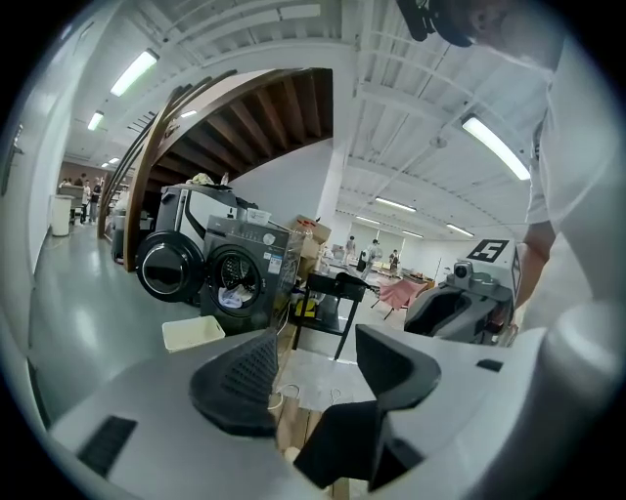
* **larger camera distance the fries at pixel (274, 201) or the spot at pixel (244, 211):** Fries not visible
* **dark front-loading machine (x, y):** (256, 266)
